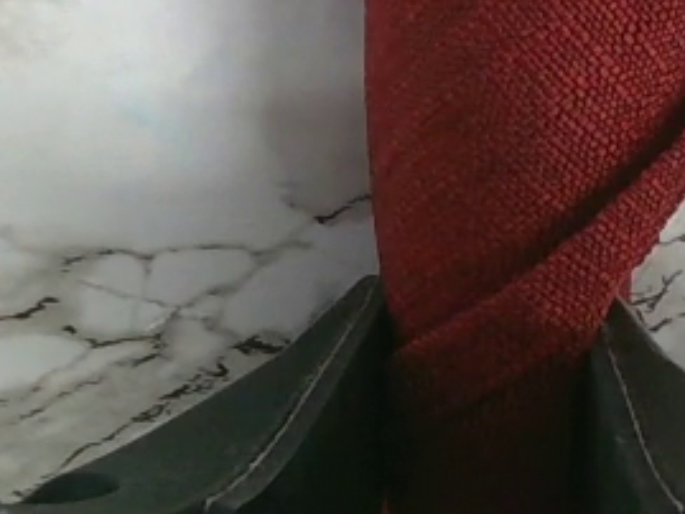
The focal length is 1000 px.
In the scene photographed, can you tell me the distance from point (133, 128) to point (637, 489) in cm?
8.5

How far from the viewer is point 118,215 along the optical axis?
0.456 ft

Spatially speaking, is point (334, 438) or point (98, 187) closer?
point (334, 438)

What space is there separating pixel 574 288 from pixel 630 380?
2.0 cm

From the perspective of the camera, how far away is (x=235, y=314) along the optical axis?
0.150 meters

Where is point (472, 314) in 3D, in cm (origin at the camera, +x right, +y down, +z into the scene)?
(1.6, 0.7, 12.3)

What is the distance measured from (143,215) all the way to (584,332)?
61 mm

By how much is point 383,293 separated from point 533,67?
1.69 inches

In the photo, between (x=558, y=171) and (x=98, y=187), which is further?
(x=98, y=187)

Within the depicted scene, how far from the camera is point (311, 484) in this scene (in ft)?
0.313

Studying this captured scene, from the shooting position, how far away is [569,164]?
0.373ft

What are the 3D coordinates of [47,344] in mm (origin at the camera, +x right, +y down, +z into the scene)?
(-38, 11, 142)

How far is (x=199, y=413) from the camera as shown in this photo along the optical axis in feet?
0.328

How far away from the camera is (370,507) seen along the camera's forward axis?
0.420 ft

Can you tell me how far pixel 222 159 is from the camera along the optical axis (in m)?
0.141

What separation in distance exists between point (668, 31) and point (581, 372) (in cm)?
4.4

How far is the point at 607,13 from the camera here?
0.349 ft

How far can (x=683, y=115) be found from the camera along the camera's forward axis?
116mm

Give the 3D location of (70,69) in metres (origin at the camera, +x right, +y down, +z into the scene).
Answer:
(-0.033, -0.023, 0.130)

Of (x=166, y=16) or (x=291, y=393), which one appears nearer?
(x=291, y=393)
